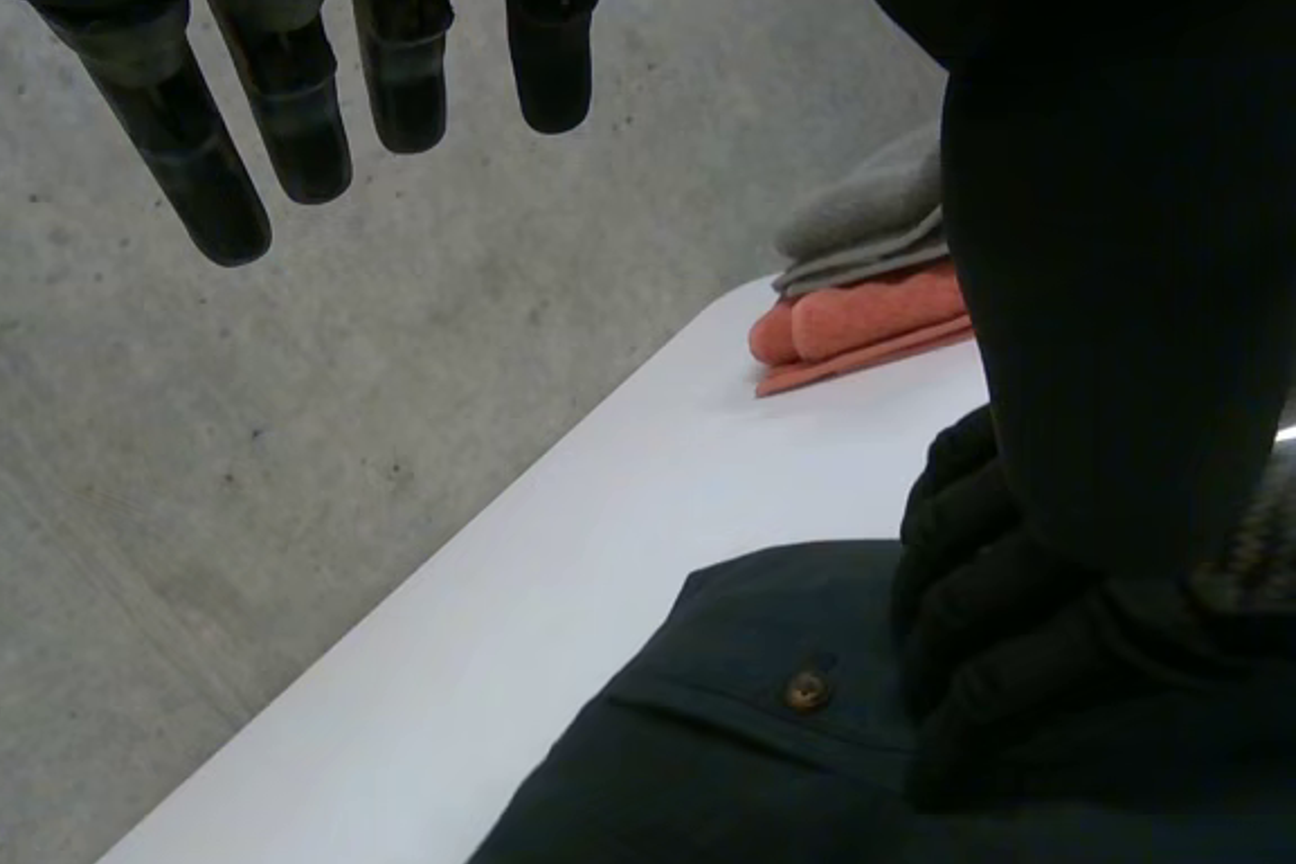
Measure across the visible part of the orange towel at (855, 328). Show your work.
Real size ≈ 5.4 cm
Edges: (844, 285), (866, 366)
Size in pixels = √((866 − 844)² + (366 − 285)²) = 84 px
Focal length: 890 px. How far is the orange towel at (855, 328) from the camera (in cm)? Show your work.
Distance from the camera = focal length × real size / size in pixels = 890 × 5.4 / 84 = 57.2 cm
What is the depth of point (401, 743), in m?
0.490
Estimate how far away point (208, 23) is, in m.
0.667
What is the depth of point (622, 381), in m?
0.889
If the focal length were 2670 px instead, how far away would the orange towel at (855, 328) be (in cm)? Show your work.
Distance from the camera = focal length × real size / size in pixels = 2670 × 5.4 / 84 = 171.6 cm
